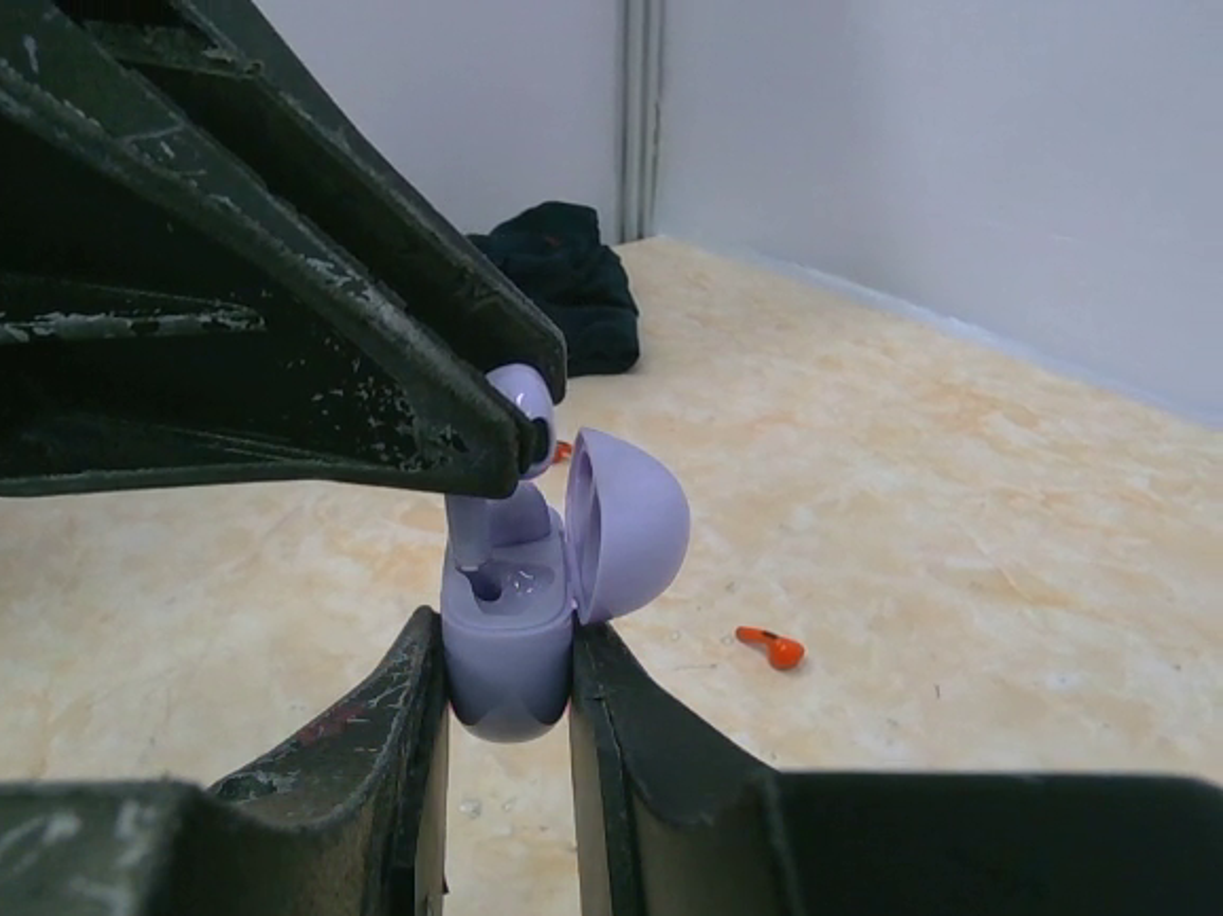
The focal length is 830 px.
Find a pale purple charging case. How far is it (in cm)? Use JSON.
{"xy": [525, 572], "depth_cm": 13.1}
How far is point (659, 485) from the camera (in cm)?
12.6
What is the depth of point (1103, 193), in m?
0.555
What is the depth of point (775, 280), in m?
0.783
